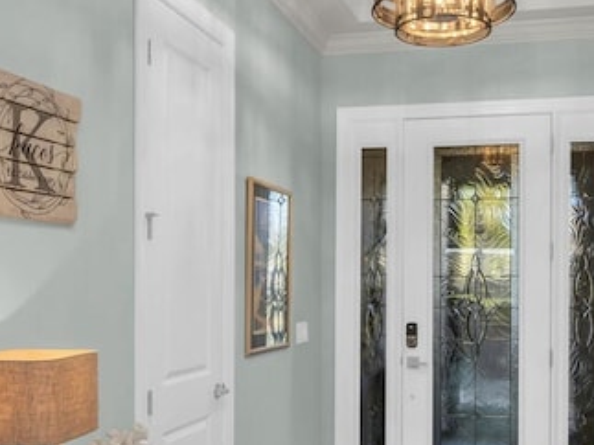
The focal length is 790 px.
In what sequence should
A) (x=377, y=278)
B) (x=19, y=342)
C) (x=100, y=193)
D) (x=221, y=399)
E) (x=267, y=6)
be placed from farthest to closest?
(x=377, y=278) → (x=267, y=6) → (x=221, y=399) → (x=100, y=193) → (x=19, y=342)

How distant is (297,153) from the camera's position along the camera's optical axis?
448 cm

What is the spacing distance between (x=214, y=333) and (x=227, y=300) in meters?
0.17

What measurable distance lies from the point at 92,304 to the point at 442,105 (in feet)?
9.48

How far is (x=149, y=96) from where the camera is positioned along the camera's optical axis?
2.87 meters

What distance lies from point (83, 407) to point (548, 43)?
12.2 ft

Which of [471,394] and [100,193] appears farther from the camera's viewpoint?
[471,394]

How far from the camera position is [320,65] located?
502cm

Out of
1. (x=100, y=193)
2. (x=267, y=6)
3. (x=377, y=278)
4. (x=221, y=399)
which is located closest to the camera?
(x=100, y=193)

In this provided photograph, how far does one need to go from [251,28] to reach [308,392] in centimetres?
204

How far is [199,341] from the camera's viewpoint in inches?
126

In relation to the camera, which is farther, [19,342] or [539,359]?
[539,359]

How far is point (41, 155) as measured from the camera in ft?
7.34

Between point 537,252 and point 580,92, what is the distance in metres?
0.95

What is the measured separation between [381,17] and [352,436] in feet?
8.32

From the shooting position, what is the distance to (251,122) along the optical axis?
3835 mm

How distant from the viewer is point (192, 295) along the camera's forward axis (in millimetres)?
3167

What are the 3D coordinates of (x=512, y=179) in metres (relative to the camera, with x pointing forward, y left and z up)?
(4.62, -1.27, 0.25)

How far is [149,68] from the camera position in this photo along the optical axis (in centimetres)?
286

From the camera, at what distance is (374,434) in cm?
474

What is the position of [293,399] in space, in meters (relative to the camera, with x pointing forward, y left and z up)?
(4.30, 0.02, -0.97)

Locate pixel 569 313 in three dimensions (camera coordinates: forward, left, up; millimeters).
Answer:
(4445, -1574, -523)

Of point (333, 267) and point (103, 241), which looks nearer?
point (103, 241)
